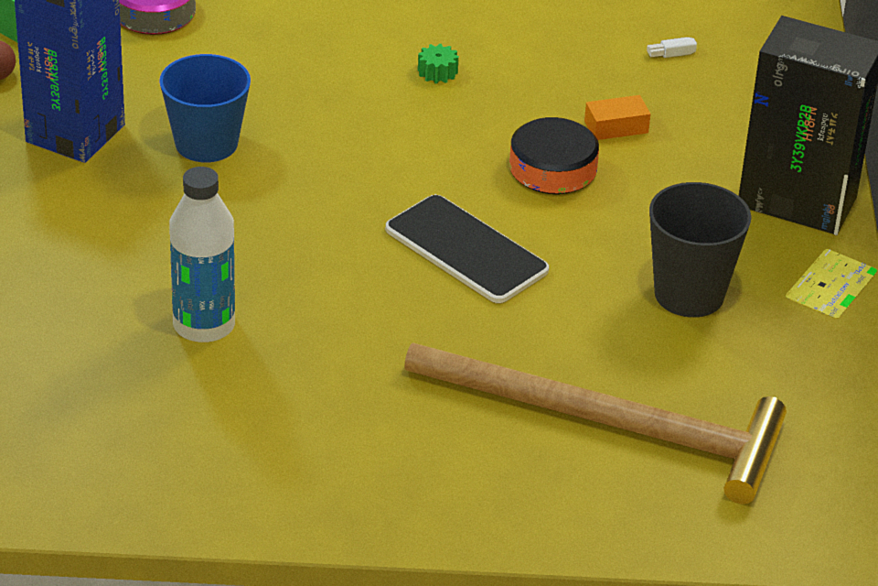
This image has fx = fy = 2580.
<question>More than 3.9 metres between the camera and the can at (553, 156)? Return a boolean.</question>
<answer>False</answer>
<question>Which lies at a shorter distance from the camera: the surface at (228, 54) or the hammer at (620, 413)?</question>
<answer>The hammer at (620, 413).</answer>
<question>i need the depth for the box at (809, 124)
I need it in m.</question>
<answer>2.37 metres.</answer>
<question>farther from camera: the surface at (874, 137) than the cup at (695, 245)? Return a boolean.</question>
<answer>True</answer>
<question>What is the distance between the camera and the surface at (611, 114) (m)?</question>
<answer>2.52 metres.</answer>
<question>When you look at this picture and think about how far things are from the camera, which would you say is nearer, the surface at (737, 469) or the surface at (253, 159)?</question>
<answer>The surface at (737, 469).</answer>
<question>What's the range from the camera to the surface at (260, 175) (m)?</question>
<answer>2.47 metres.</answer>
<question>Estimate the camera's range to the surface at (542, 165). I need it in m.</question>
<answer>2.44 metres.</answer>
